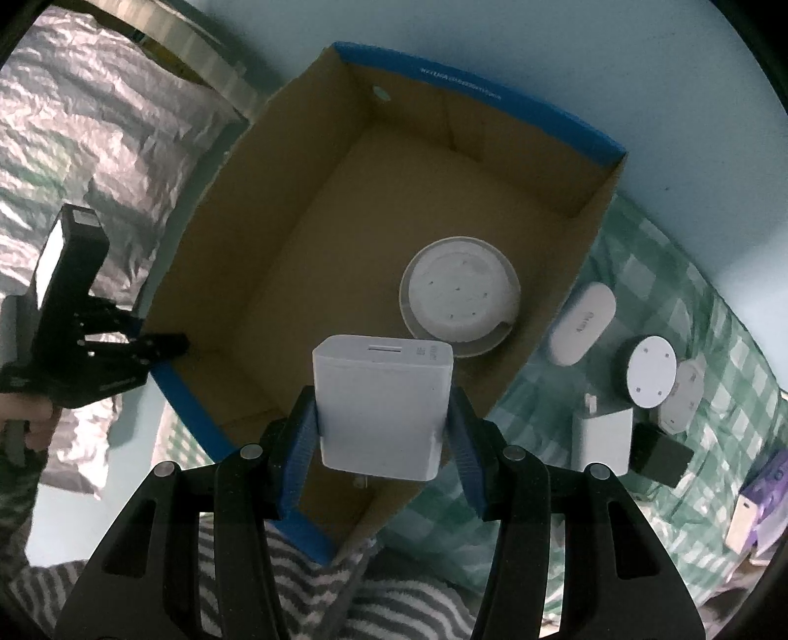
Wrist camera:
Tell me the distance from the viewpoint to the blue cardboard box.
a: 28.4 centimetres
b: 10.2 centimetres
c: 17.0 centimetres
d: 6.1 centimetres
a: 28.4 centimetres
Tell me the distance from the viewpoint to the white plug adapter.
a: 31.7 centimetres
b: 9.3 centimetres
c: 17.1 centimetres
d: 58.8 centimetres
c: 17.1 centimetres
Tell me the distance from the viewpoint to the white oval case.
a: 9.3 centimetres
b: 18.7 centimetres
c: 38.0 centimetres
b: 18.7 centimetres
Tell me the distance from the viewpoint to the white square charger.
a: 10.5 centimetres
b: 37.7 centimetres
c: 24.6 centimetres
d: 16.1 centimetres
a: 10.5 centimetres
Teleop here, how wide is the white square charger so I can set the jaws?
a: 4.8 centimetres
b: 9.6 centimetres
a: 4.8 centimetres
